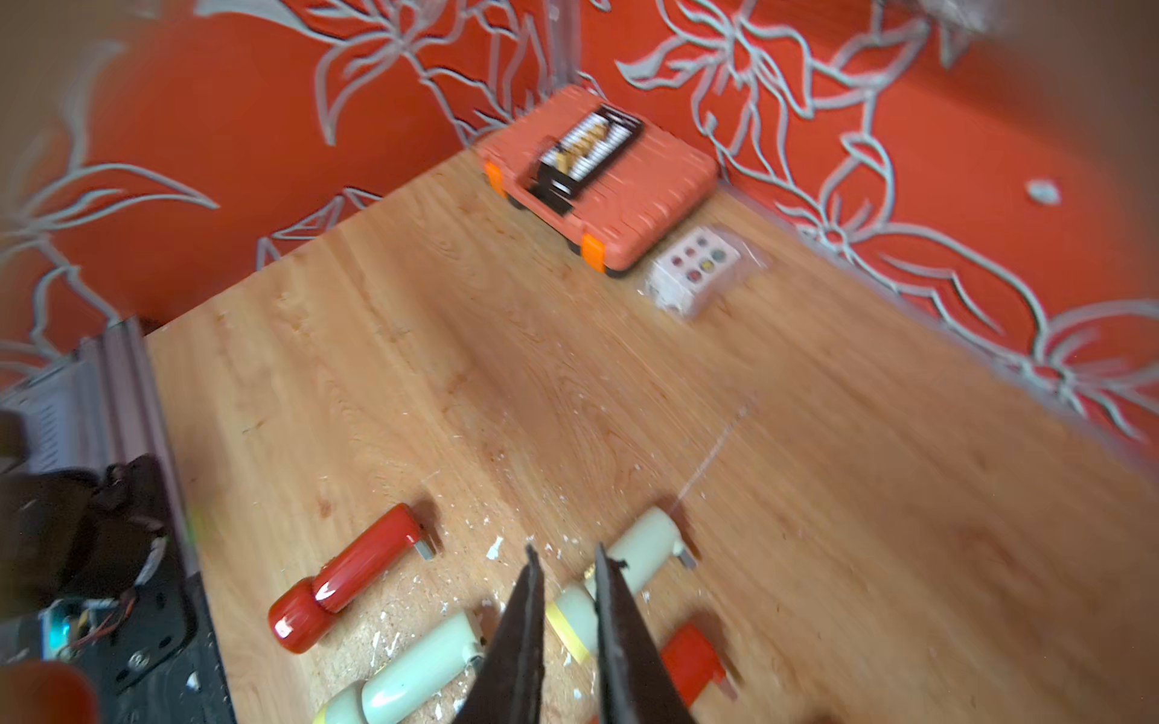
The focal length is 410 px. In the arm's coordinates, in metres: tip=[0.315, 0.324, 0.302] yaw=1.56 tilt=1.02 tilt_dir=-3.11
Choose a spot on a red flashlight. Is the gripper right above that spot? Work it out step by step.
Red flashlight: at (303, 614)
Spot straight below the gripper: (595, 611)
Offset right in the image: about -0.230 m
Offset up in the image: about -0.003 m
Image right, in the arm's axes = (cos(yaw), sin(yaw)) = (cos(1.56), sin(1.56)) = (0.011, 1.000)
Image up, in the arm's axes = (-sin(yaw), cos(yaw)) = (-1.000, 0.011)
Move = offset right * image right + offset up * image up = -0.230 * (0.011, 1.000) + (-0.003) * (-1.000, 0.011) = (0.000, -0.230) m
Target = tip + move = (0.315, 0.324) + (0.000, -0.230) = (0.315, 0.094) m
Distance to move = sqrt(0.000^2 + (-0.230)^2) = 0.230 m
Lined up (within 0.02 m)? 0.230 >= 0.02, so no
